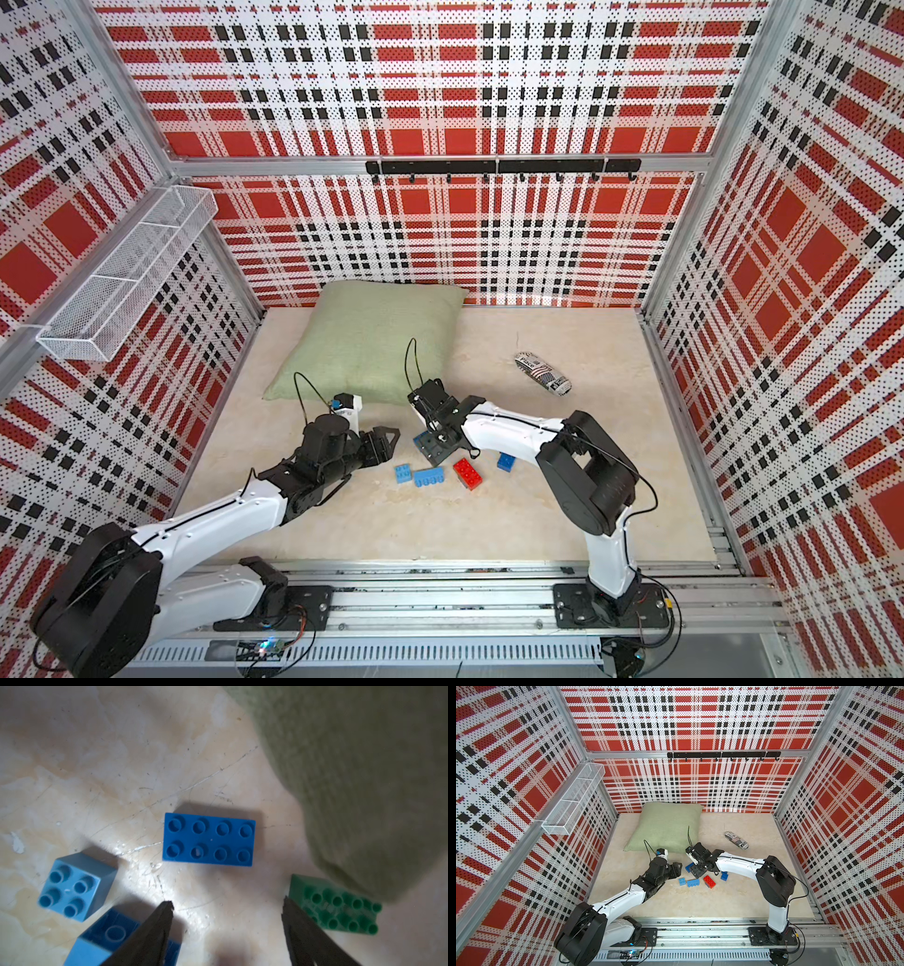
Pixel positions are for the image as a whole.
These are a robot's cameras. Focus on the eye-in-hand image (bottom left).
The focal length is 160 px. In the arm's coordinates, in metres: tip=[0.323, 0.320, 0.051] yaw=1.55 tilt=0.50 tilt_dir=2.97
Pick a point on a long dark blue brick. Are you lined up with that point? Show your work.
Long dark blue brick: pixel (208, 840)
Going straight down, the gripper lands at: (221, 889)
Error right in the picture ~ -0.011 m
Error up in the picture ~ 0.041 m
Picture right, in the arm's axes = (cos(yaw), sin(yaw)) = (cos(1.55), sin(1.55)) = (0.021, 1.000)
Picture up, in the arm's axes = (-sin(yaw), cos(yaw)) = (-1.000, 0.021)
Move = error right * picture right + error up * picture up = -0.011 * (0.021, 1.000) + 0.041 * (-1.000, 0.021) = (-0.041, -0.010) m
Goal = tip + move = (0.323, 0.320) + (-0.041, -0.010) = (0.282, 0.310) m
Distance to move = sqrt((-0.041)**2 + (-0.010)**2) = 0.042 m
Lined up (within 0.02 m)? 0.042 >= 0.02, so no
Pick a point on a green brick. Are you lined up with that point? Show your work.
Green brick: pixel (334, 904)
Going straight down, the gripper lands at: (221, 889)
Error right in the picture ~ 0.084 m
Error up in the picture ~ -0.004 m
Picture right, in the arm's axes = (cos(yaw), sin(yaw)) = (cos(1.55), sin(1.55)) = (0.021, 1.000)
Picture up, in the arm's axes = (-sin(yaw), cos(yaw)) = (-1.000, 0.021)
Move = error right * picture right + error up * picture up = 0.084 * (0.021, 1.000) + (-0.004) * (-1.000, 0.021) = (0.006, 0.084) m
Goal = tip + move = (0.323, 0.320) + (0.006, 0.084) = (0.329, 0.404) m
Distance to move = sqrt(0.006**2 + 0.084**2) = 0.084 m
Lined up (within 0.02 m)? 0.084 >= 0.02, so no
